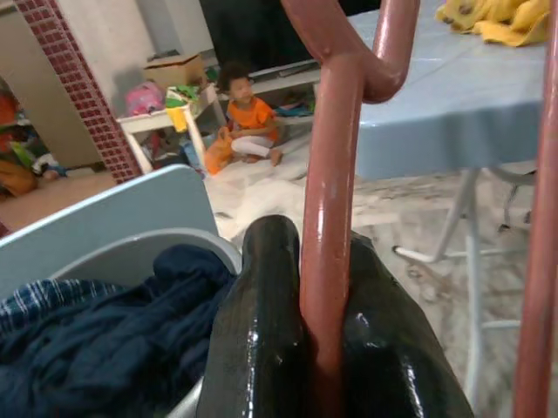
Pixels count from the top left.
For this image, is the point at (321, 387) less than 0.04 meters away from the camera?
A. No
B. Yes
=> A.
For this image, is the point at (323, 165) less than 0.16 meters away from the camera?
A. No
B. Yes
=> B.
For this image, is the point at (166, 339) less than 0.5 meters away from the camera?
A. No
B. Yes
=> B.
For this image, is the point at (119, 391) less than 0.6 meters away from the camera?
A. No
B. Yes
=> B.
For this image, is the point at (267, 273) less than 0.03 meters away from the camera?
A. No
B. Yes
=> A.
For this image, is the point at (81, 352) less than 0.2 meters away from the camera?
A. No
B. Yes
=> A.
